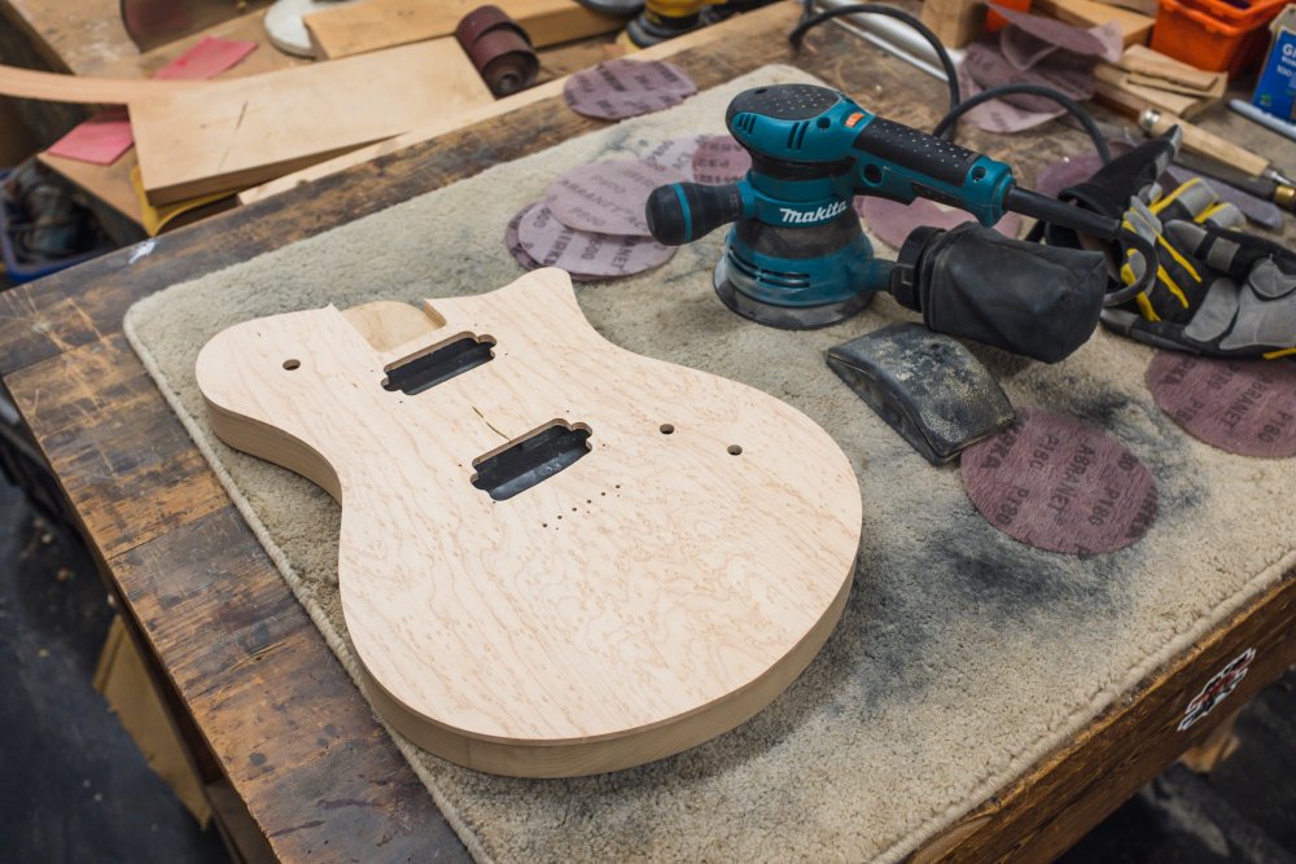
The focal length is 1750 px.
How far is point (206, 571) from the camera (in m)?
1.207
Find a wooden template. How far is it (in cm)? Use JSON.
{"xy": [559, 558], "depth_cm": 112.4}
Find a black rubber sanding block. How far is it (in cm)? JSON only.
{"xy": [924, 387], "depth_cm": 126.7}
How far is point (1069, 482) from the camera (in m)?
1.241
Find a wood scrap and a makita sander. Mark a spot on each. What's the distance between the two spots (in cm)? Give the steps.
Wood scrap: pixel (297, 117), depth ≈ 167.1 cm
Makita sander: pixel (833, 251), depth ≈ 134.7 cm
Difference across the image ≈ 50.4 cm
Depth difference = 167.1 − 134.7 = 32.4 cm
Straight-line distance = √(difference across the image² + depth difference²) = √(50.4² + 32.4²) = 59.9 cm
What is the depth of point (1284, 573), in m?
1.188
